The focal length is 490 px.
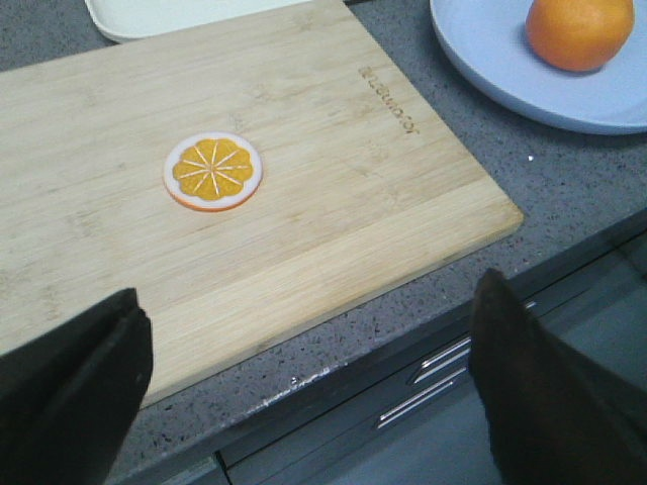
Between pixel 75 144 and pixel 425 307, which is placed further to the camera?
pixel 75 144

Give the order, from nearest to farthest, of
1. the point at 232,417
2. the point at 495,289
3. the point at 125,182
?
the point at 495,289, the point at 232,417, the point at 125,182

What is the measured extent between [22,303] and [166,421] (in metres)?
0.09

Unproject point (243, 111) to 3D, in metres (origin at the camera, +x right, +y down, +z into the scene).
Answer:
(-0.054, -0.072, 0.328)

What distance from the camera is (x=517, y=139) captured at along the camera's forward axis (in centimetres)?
35.6

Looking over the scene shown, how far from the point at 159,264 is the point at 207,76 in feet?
0.48

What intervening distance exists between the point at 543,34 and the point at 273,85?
20.8 centimetres

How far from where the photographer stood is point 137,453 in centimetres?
22.2

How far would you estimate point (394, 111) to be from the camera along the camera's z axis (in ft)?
1.11

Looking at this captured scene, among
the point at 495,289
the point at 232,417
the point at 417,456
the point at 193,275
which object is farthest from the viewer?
the point at 417,456

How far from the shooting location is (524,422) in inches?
3.36

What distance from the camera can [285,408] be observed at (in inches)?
10.14

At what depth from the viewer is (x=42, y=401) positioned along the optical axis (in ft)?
0.23

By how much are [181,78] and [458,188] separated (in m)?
0.20

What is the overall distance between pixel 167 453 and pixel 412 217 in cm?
17.6

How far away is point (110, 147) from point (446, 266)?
0.21 meters

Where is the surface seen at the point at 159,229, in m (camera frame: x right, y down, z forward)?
(-0.091, 0.005, 0.273)

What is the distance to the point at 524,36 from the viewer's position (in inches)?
16.59

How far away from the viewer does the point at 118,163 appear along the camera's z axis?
295mm

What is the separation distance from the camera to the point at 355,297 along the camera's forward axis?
264 millimetres

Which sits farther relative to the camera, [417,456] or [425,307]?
[417,456]

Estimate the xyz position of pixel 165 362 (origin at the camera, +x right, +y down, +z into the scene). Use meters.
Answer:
(-0.075, 0.067, 0.236)

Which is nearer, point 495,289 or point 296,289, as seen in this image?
point 495,289
